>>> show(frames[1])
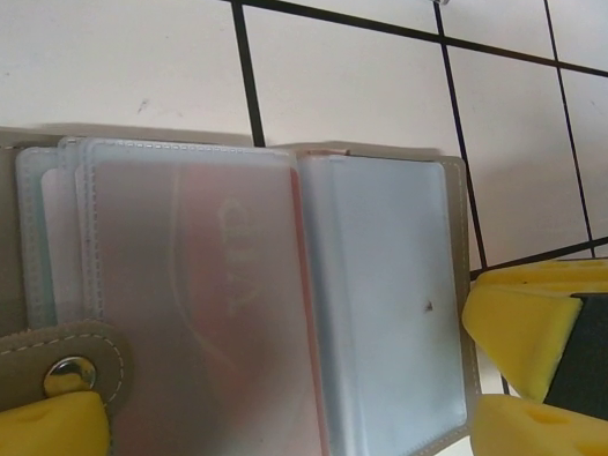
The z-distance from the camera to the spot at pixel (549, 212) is 23.1 cm.
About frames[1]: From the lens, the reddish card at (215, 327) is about 10.8 cm away.
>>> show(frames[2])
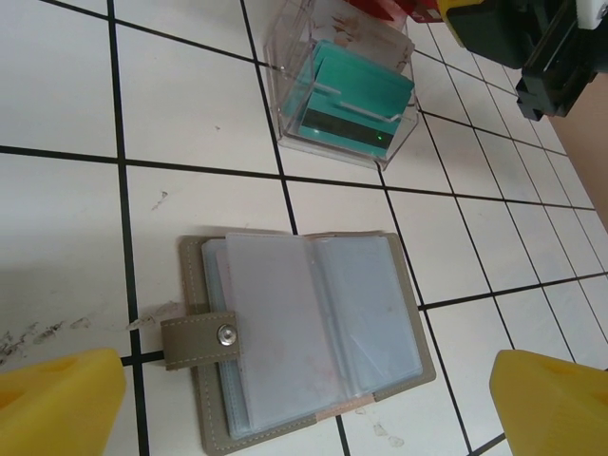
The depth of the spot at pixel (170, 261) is 18.8 cm.
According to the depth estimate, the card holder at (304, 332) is 20.1 cm from the camera.
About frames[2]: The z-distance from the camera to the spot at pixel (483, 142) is 45.6 cm.
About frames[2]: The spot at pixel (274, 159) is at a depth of 25.5 cm.
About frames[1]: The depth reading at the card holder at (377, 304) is 14.2 cm.
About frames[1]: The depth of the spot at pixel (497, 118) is 21.5 cm.
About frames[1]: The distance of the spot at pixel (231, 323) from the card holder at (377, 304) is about 5.1 cm.
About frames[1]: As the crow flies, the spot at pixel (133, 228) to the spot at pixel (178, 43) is 5.7 cm.
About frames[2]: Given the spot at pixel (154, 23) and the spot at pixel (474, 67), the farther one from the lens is the spot at pixel (474, 67).
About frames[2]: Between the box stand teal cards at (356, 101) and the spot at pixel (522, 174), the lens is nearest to the box stand teal cards at (356, 101).
